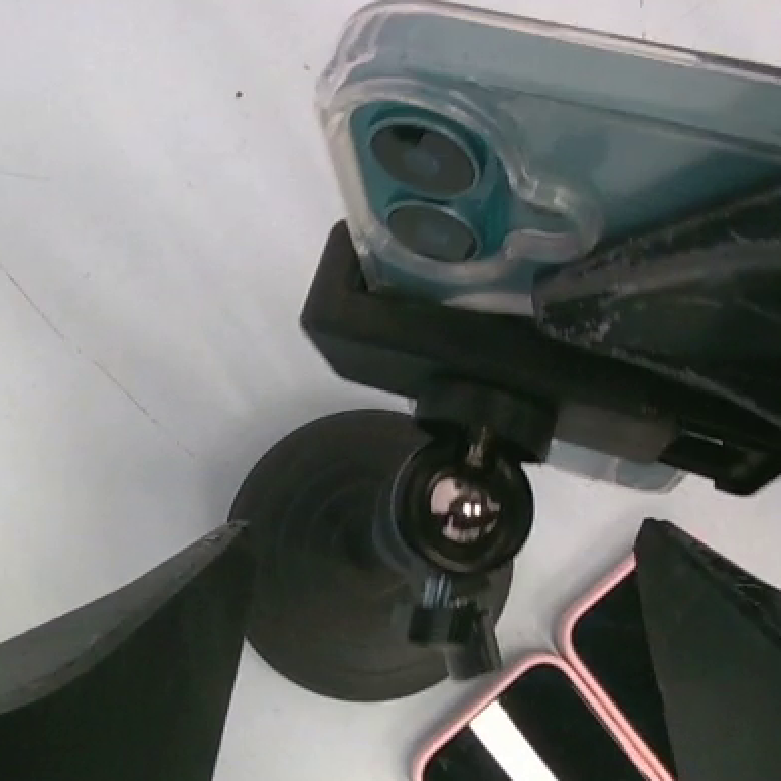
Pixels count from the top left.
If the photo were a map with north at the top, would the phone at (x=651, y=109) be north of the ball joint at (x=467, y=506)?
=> yes
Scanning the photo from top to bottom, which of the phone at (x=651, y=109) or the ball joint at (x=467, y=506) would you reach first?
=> the phone
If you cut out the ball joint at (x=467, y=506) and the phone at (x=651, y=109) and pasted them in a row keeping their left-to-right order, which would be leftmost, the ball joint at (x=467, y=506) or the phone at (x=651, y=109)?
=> the ball joint
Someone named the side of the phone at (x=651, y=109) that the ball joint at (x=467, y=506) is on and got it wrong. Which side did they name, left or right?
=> right
